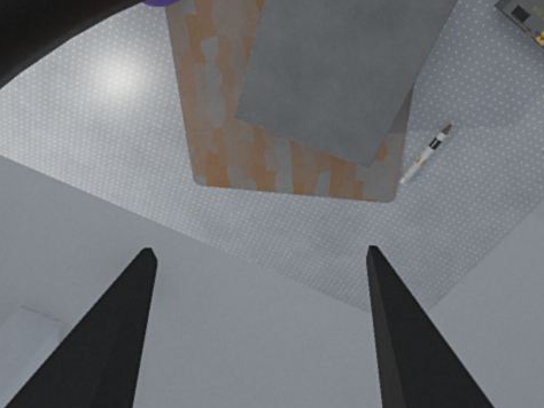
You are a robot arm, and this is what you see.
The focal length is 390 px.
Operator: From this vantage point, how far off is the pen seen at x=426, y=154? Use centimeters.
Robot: around 48.5 centimeters
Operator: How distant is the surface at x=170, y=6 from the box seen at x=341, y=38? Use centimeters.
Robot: around 22.4 centimeters
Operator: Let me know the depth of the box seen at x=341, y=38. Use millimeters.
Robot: around 353 millimeters
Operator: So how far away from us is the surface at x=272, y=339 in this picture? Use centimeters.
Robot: around 190.5 centimeters
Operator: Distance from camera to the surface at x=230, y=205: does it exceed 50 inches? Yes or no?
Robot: no
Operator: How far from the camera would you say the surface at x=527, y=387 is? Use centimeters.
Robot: around 172.9 centimeters
